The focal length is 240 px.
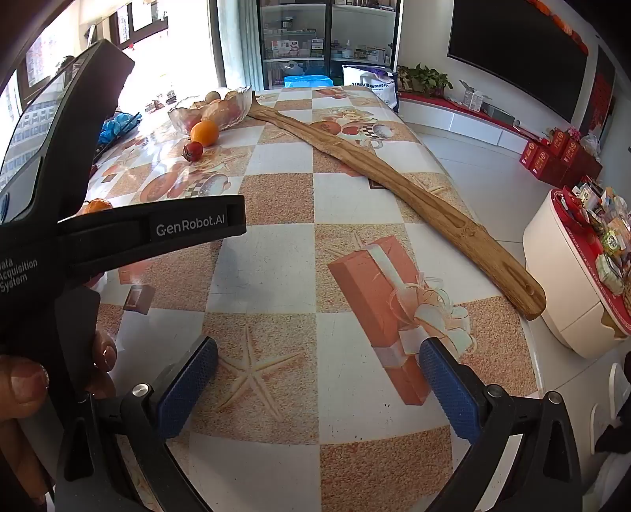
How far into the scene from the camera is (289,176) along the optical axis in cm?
19.6

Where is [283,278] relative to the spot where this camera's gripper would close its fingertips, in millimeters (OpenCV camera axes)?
(-21, -31, 7)

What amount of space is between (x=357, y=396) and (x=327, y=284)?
0.203ft

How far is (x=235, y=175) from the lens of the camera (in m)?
0.20

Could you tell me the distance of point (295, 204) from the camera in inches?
6.82

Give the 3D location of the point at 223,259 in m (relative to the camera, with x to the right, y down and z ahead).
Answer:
(-0.059, -0.006, 0.144)

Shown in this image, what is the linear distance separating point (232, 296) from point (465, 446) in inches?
5.81

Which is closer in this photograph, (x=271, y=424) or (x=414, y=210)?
(x=271, y=424)

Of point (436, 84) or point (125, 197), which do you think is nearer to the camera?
point (125, 197)

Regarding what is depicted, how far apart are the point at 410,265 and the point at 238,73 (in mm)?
1508

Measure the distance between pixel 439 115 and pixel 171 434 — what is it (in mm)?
2086

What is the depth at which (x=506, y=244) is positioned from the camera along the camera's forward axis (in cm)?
89.7

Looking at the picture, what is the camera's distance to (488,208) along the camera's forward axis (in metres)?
1.04

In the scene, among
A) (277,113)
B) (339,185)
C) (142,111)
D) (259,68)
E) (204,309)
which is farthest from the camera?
(259,68)

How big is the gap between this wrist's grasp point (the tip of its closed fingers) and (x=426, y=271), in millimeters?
74

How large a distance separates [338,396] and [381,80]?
5.334 ft

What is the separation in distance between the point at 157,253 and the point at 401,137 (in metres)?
0.27

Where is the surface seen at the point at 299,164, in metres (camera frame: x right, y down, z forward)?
(-0.017, -0.096, 0.208)

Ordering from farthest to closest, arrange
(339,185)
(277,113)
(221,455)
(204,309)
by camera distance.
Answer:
(277,113) > (339,185) > (204,309) > (221,455)

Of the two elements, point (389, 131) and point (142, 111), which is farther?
point (142, 111)

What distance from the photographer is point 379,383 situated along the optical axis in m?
0.10

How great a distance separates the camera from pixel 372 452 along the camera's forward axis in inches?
3.26

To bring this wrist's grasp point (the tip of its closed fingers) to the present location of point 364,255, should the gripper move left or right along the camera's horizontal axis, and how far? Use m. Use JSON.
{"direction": "right", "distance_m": 0.027}

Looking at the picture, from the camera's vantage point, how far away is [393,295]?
0.425ft

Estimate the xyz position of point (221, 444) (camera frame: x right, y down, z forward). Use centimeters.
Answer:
(-4.4, 8.0, 8.3)

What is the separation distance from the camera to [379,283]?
13.4cm

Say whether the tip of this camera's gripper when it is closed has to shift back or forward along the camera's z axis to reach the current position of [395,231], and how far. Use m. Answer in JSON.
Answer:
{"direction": "forward", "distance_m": 0.028}
